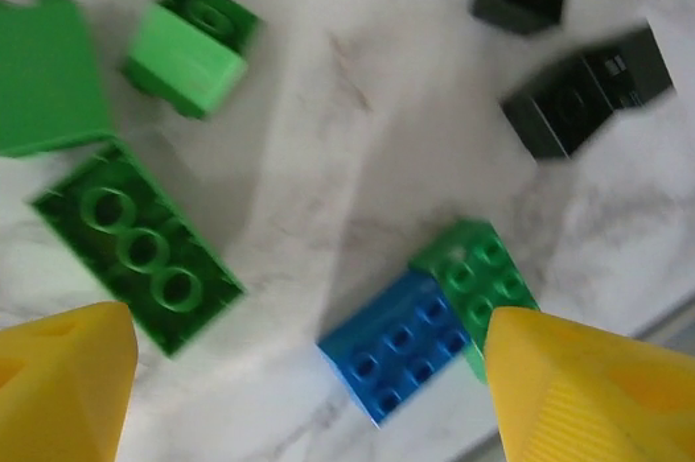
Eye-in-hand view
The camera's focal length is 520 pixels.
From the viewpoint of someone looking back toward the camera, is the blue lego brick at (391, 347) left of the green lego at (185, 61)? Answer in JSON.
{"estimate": "yes"}

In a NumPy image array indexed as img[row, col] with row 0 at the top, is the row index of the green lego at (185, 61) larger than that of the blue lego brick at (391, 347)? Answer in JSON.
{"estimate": "no"}

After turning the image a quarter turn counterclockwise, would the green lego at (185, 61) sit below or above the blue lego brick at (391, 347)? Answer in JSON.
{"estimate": "below"}

